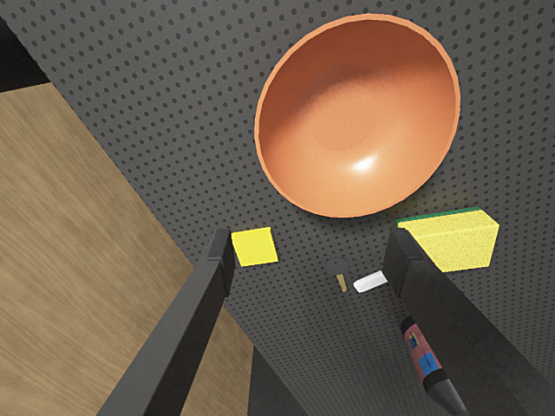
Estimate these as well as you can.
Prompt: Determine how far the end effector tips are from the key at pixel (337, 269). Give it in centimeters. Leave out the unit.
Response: 23.5

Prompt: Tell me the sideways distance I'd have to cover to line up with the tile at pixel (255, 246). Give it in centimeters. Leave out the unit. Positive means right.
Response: -4.4

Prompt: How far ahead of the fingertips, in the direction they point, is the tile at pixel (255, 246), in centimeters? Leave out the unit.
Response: 15.2

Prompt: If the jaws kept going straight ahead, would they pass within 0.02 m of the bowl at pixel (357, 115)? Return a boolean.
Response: false

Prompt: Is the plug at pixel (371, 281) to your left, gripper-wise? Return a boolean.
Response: false

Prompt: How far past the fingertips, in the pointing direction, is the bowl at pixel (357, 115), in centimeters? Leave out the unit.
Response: 15.4

